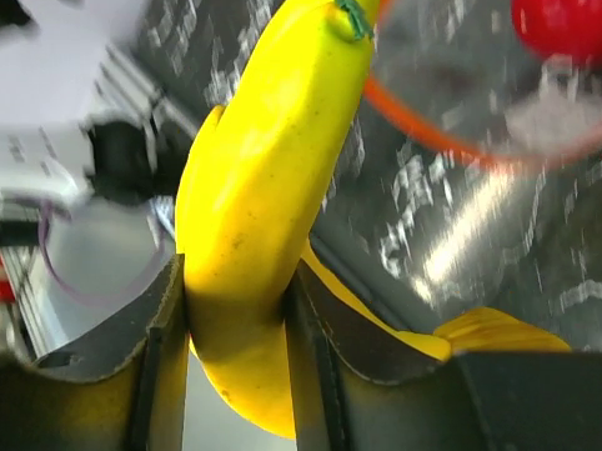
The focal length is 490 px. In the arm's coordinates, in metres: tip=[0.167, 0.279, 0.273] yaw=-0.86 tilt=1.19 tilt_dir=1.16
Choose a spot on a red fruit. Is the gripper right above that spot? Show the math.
Red fruit: at (560, 11)
Where the gripper would land: (529, 258)
Gap right in the image ≈ 0.045 m
Gap up in the image ≈ 0.135 m
Image right, in the arm's axes = (cos(yaw), sin(yaw)) = (cos(-0.86), sin(-0.86)) = (0.652, -0.758)
Image up, in the arm's axes = (-sin(yaw), cos(yaw)) = (0.758, 0.652)
Move = gap right × image right + gap up × image up = 0.045 × (0.652, -0.758) + 0.135 × (0.758, 0.652) = (0.132, 0.054) m
Goal = tip + move = (0.167, 0.279) + (0.132, 0.054) = (0.299, 0.333) m
Length of the move = √(0.132² + 0.054²) = 0.143 m
Lined up (within 0.02 m)? 0.143 ≥ 0.02, so no
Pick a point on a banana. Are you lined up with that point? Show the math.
Banana: at (266, 150)
Where the gripper would land: (529, 258)
Gap right in the image ≈ 0.049 m (measured in the arm's xy plane; from this camera angle, the point appears left of the landing spot)
Gap up in the image ≈ 0.021 m
Image right, in the arm's axes = (cos(yaw), sin(yaw)) = (cos(-0.86), sin(-0.86)) = (0.652, -0.758)
Image up, in the arm's axes = (-sin(yaw), cos(yaw)) = (0.758, 0.652)
Move = gap right × image right + gap up × image up = 0.049 × (0.652, -0.758) + 0.021 × (0.758, 0.652) = (0.048, -0.023) m
Goal = tip + move = (0.167, 0.279) + (0.048, -0.023) = (0.215, 0.256) m
Length of the move = √(0.048² + (-0.023)²) = 0.053 m
Lined up (within 0.02 m)? 0.053 ≥ 0.02, so no
